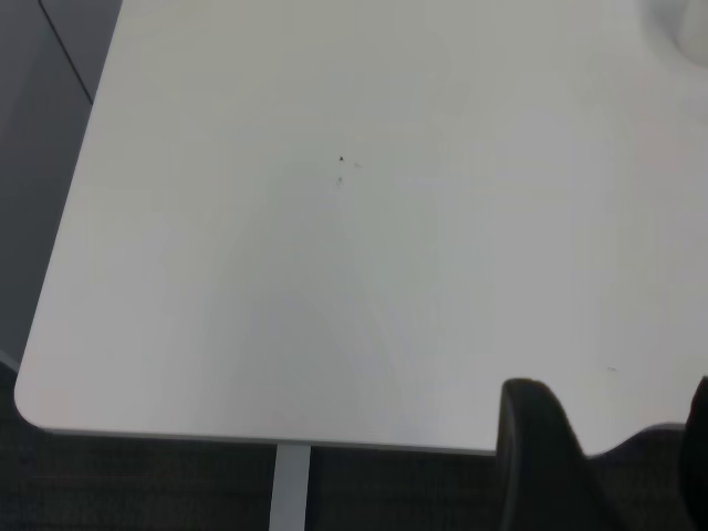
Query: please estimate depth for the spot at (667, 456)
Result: Approx. 123.3cm
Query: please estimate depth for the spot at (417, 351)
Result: Approx. 49.5cm
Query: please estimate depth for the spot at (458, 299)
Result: Approx. 51.3cm
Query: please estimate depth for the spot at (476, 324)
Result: Approx. 50.3cm
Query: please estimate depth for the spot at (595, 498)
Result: Approx. 8.7cm
